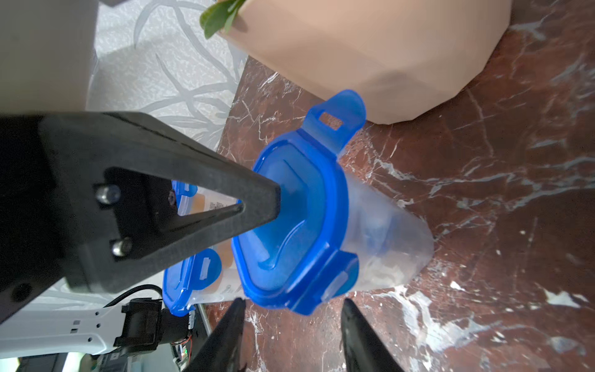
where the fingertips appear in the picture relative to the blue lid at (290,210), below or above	below
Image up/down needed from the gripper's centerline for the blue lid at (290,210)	up
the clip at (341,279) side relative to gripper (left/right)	right
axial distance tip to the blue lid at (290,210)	2.4 cm
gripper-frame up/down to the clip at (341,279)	up: 1.6 cm
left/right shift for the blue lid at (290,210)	left: 0.1 cm
